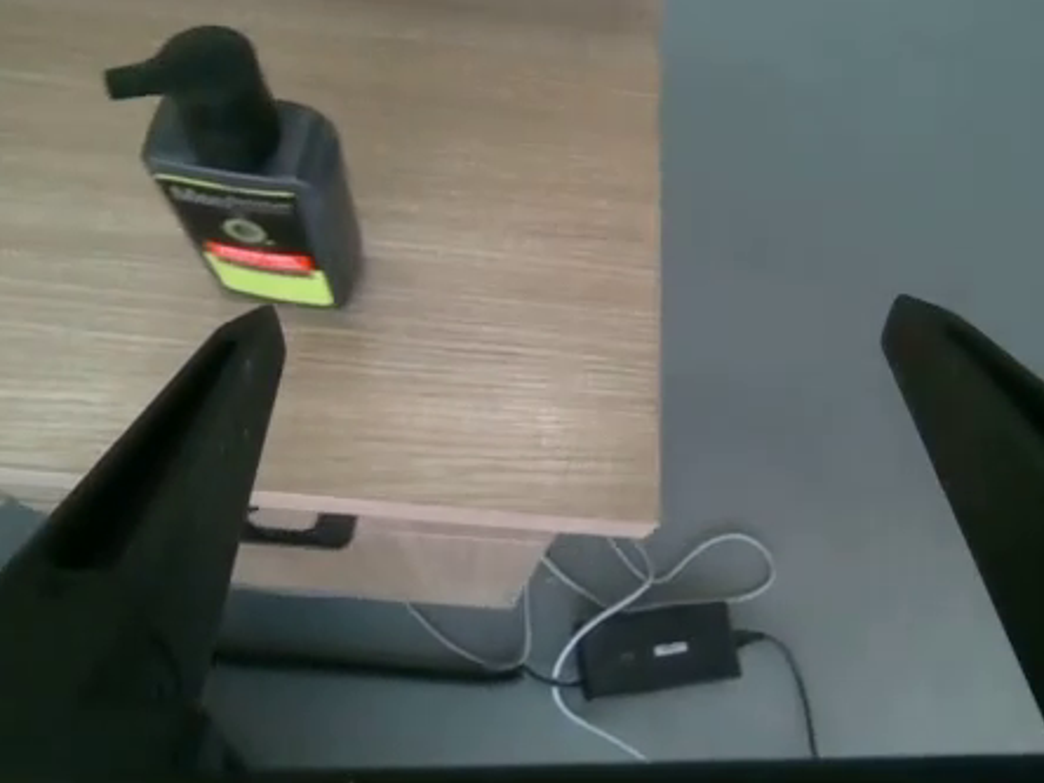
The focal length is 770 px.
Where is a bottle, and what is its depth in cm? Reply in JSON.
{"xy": [243, 156], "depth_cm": 26.5}
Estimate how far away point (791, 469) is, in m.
1.140
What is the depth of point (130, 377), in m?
0.346
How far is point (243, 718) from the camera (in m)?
0.936
